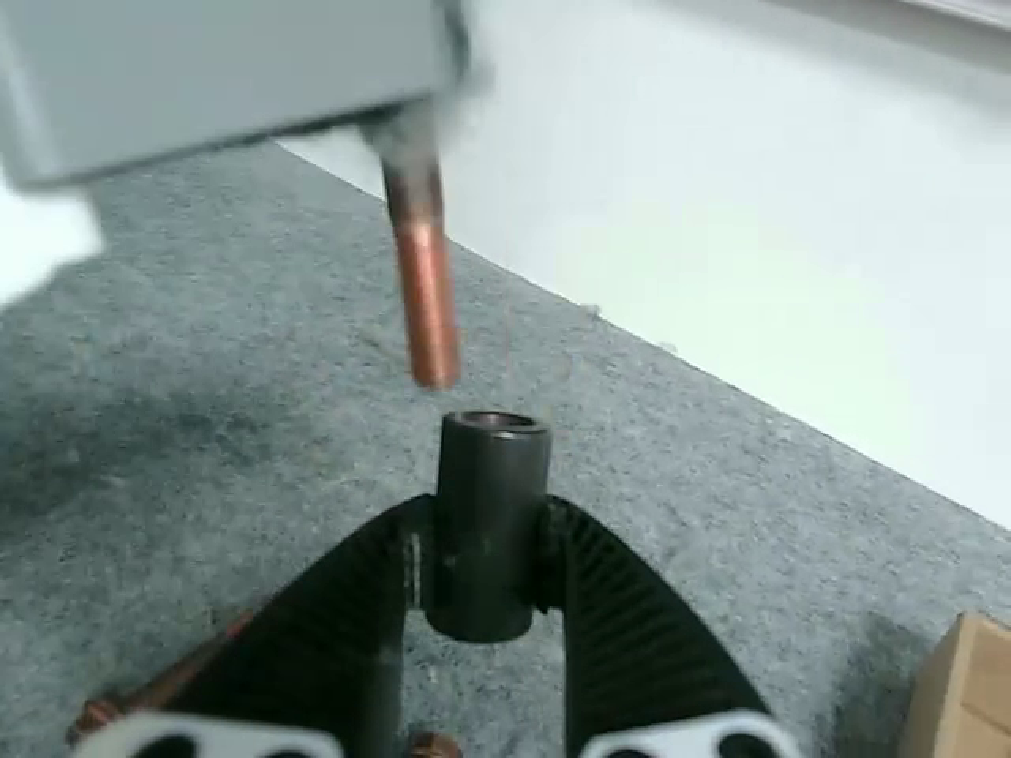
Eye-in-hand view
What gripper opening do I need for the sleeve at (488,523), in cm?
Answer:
1.8 centimeters.
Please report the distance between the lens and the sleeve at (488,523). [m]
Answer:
0.118 meters.
